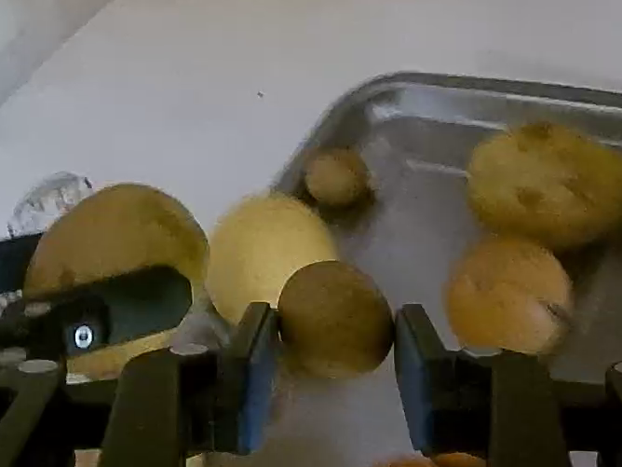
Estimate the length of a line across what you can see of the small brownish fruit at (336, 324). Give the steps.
Physical size ~ 2.6 cm
Edge pixels: (327, 261), (344, 378)
Size in pixels = sqrt((344 - 327)**2 + (378 - 261)**2) = 118 px
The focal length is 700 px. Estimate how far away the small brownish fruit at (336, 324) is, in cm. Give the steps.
Depth = focal length * physical size / size in pixels = 700 * 2.6 / 118 = 15.4 cm
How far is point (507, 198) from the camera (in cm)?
25.9
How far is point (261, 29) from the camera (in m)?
0.478
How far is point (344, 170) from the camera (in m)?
0.329
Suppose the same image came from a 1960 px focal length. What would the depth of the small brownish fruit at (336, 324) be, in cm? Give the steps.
Depth = focal length * physical size / size in pixels = 1960 * 2.6 / 118 = 43.2 cm
